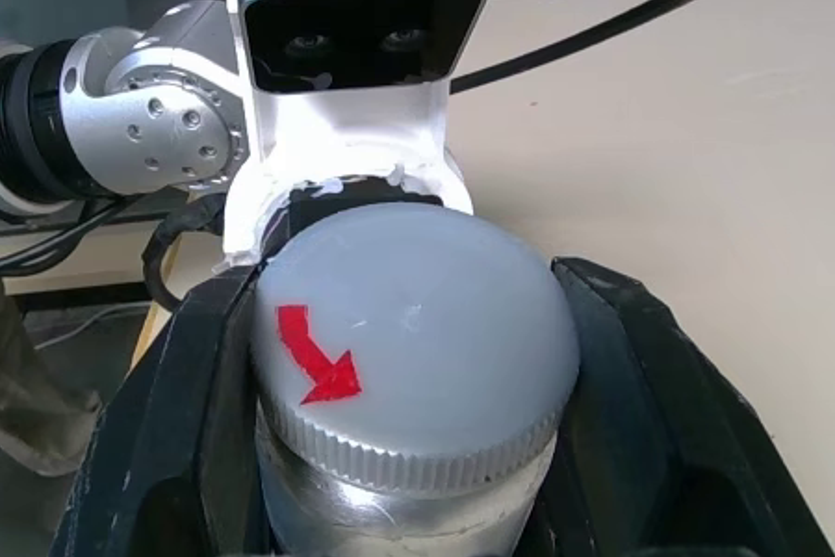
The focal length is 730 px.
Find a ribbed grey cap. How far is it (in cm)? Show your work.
Location: (423, 299)
Edges: (255, 330), (575, 367)
Size in pixels = √((575 - 255)² + (367 - 330)²) = 322 px
True size ≈ 4.8 cm
Depth = focal length × true size / size in pixels = 730 × 4.8 / 322 = 10.9 cm
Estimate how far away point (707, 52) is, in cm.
54.0
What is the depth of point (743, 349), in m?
0.325
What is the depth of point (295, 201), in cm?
18.3
